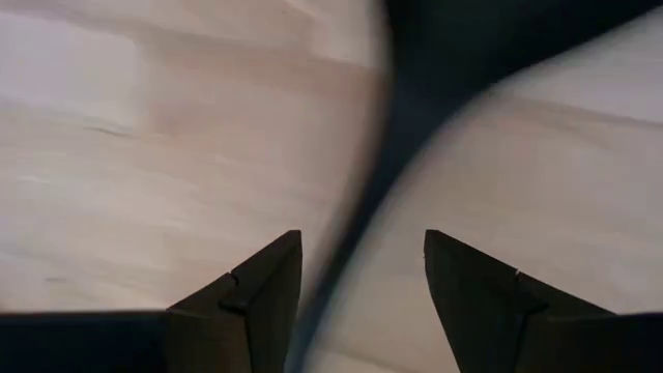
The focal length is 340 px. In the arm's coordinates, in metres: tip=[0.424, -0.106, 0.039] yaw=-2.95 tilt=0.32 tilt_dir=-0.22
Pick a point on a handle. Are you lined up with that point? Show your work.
Handle: pixel (357, 223)
Spot straight below the gripper: (385, 210)
Error right in the image ≈ -0.013 m
Error up in the image ≈ -0.007 m
Image right, in the arm's axes = (cos(yaw), sin(yaw)) = (cos(-2.95), sin(-2.95)) = (-0.982, -0.190)
Image up, in the arm's axes = (-sin(yaw), cos(yaw)) = (0.190, -0.982)
Move = error right × image right + error up × image up = -0.013 × (-0.982, -0.190) + (-0.007) × (0.190, -0.982) = (0.011, 0.009) m
New position = tip + move = (0.424, -0.106) + (0.011, 0.009) = (0.435, -0.097) m
Length of the move = √(0.011² + 0.009²) = 0.014 m
Lined up (within 0.02 m)? 0.014 < 0.02, so yes
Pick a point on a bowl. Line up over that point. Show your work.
Bowl: pixel (487, 36)
Spot straight below the gripper: (385, 210)
Error right in the image ≈ 0.036 m
Error up in the image ≈ 0.071 m
Image right, in the arm's axes = (cos(yaw), sin(yaw)) = (cos(-2.95), sin(-2.95)) = (-0.982, -0.190)
Image up, in the arm's axes = (-sin(yaw), cos(yaw)) = (0.190, -0.982)
Move = error right × image right + error up × image up = 0.036 × (-0.982, -0.190) + 0.071 × (0.190, -0.982) = (-0.022, -0.077) m
New position = tip + move = (0.424, -0.106) + (-0.022, -0.077) = (0.402, -0.183) m
Length of the move = √((-0.022)² + (-0.077)²) = 0.080 m
Lined up already (within 0.02 m)? 0.080 ≥ 0.02, so no
